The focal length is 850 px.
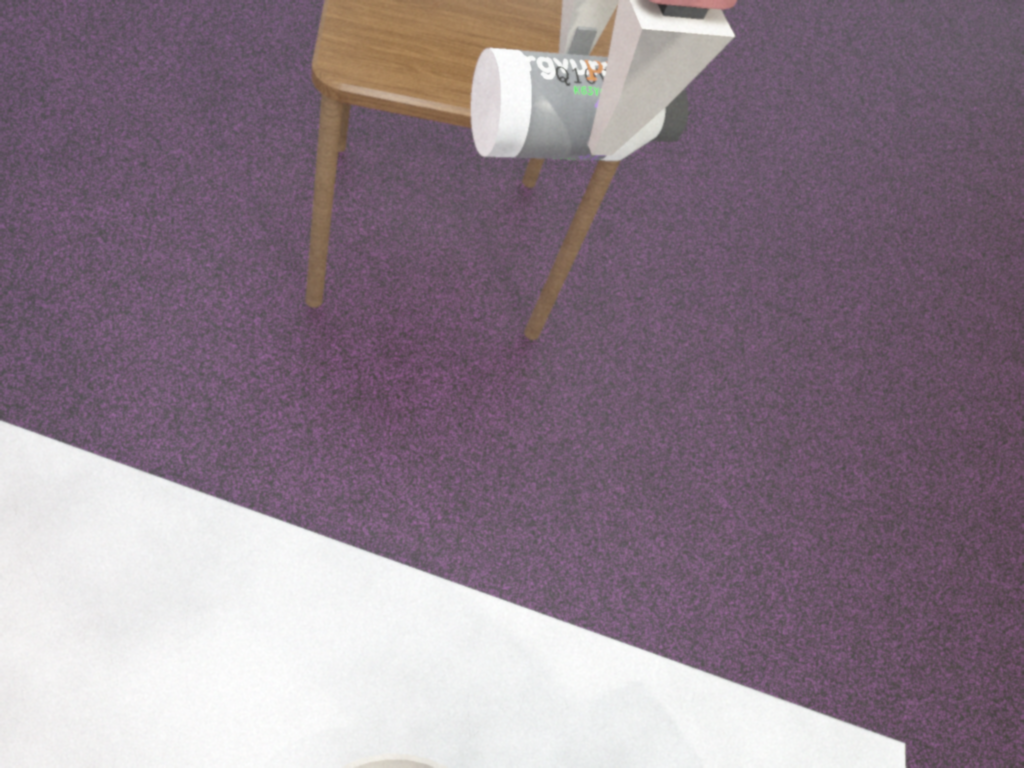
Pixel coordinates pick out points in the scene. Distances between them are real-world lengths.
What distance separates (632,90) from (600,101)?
3.1 cm

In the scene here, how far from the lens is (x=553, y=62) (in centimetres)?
41.8

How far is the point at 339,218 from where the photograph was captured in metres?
1.550

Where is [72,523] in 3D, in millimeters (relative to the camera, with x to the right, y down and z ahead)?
(-278, 88, 540)

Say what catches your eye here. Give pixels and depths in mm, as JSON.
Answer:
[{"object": "bottle", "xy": [551, 107], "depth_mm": 414}]

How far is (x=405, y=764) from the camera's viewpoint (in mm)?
482

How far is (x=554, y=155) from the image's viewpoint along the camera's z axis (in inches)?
17.25

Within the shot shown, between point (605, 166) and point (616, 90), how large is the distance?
81.8 centimetres

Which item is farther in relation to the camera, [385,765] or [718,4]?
[385,765]

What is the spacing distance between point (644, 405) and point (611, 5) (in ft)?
3.612

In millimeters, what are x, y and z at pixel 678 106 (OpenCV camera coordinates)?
(87, -145, 447)

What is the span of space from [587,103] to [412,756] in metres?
0.365

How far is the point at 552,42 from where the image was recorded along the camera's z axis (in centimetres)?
121.6

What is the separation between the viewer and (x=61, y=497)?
0.547 metres

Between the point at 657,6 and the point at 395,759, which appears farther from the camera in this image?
the point at 395,759

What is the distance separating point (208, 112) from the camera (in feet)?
5.289

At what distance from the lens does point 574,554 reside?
4.272 feet

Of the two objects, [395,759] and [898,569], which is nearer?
[395,759]
